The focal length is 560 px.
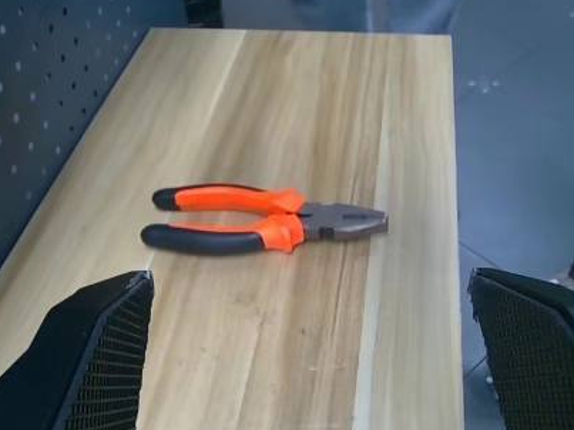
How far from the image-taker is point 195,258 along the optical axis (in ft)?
1.187

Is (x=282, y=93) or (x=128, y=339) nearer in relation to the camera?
(x=128, y=339)

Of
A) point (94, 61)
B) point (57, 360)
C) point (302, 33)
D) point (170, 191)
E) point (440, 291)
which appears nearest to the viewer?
point (57, 360)

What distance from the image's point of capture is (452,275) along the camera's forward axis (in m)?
0.344

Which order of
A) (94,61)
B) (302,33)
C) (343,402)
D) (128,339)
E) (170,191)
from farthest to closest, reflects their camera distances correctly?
(302,33)
(94,61)
(170,191)
(343,402)
(128,339)

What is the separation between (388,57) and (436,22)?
1.601 ft

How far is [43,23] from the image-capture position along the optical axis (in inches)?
15.53

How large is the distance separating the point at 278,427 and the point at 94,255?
17.2cm

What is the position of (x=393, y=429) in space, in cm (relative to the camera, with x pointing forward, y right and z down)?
(27.9, 5.3, 10.8)

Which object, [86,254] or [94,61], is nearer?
[86,254]

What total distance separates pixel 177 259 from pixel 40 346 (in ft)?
0.963

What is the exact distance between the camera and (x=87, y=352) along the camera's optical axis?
0.070 meters

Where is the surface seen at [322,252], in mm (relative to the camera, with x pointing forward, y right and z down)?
(360, 22, 24)

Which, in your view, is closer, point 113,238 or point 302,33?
point 113,238

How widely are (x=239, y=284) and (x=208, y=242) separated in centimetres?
3.4

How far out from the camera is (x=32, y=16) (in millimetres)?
380

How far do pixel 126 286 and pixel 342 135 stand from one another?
36.3 cm

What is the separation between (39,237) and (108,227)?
0.049 metres

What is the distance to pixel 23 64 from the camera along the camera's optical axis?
377 millimetres

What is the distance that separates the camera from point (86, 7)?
450mm

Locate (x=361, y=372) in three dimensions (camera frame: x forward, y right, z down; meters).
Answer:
(0.301, 0.040, 0.085)

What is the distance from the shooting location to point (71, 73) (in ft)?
1.440

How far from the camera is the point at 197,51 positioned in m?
0.537
